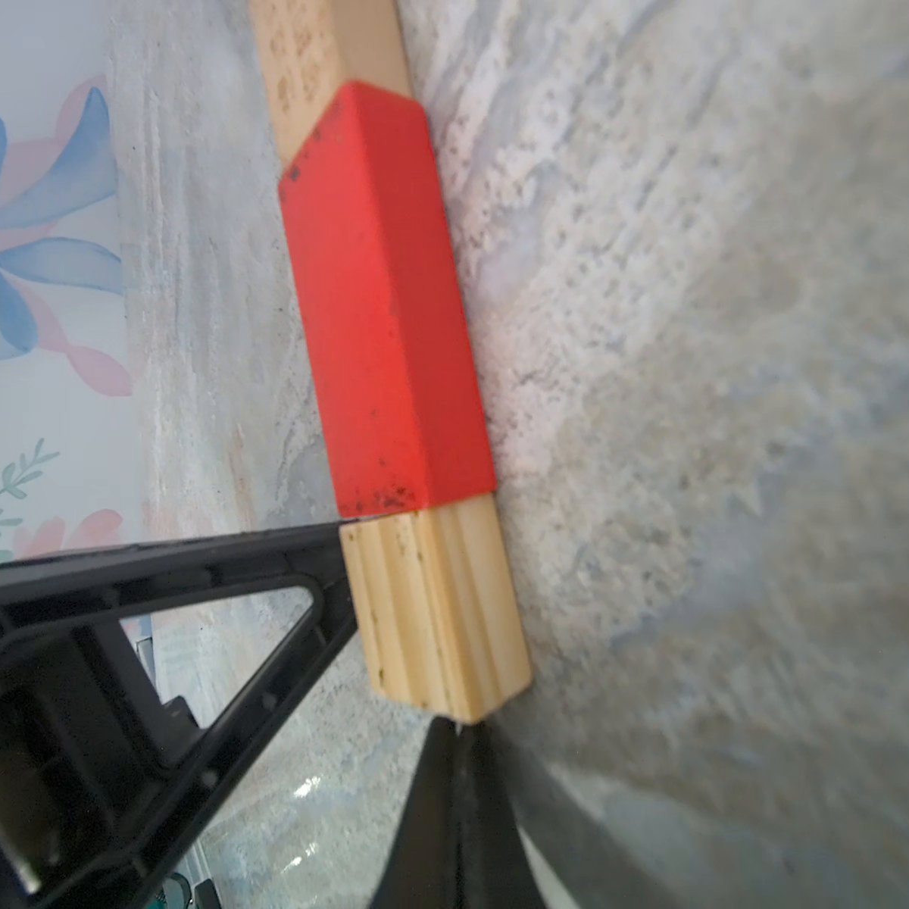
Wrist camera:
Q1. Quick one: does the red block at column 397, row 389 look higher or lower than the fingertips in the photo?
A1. higher

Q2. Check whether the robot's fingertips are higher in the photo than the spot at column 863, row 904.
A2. yes

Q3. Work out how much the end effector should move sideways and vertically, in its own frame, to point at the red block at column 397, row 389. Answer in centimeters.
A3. left: 1.1 centimeters, up: 6.2 centimeters

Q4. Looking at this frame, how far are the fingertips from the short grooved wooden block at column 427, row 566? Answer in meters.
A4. about 0.040 meters

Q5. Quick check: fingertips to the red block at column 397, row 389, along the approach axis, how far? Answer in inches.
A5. about 0.4 inches

